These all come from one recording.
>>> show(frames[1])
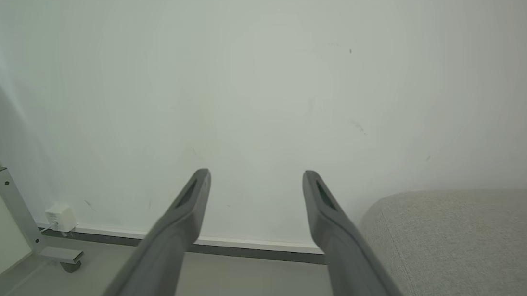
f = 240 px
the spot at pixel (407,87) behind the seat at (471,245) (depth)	21.2 centimetres
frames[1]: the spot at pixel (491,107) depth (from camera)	47.4 centimetres
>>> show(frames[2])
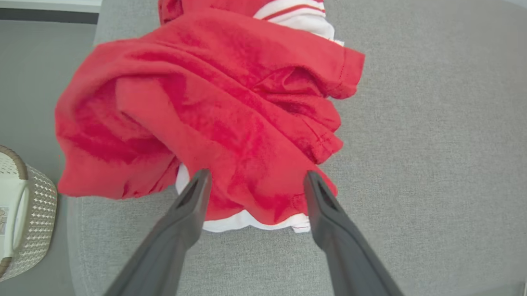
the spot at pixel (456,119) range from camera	27.1 centimetres
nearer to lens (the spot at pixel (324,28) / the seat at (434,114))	The spot at pixel (324,28)
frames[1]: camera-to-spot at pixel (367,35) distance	47.9 centimetres
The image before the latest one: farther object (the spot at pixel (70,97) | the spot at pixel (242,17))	The spot at pixel (70,97)
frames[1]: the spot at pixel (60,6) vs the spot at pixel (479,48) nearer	The spot at pixel (479,48)
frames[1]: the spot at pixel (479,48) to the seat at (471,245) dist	38.3 centimetres
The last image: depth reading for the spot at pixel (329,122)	16.9 centimetres
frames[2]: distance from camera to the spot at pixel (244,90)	13.9 centimetres
